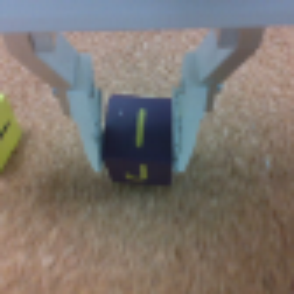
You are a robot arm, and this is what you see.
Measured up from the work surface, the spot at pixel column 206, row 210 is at 0 cm.
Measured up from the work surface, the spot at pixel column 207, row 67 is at 9 cm.
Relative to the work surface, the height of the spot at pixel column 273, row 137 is 0 cm.
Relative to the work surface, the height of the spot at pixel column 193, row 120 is 6 cm.
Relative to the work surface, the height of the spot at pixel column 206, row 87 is 8 cm.
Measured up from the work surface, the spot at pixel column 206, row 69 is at 9 cm.
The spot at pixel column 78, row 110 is 7 cm above the work surface.
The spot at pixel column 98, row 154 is 4 cm above the work surface.
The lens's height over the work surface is 18 cm.
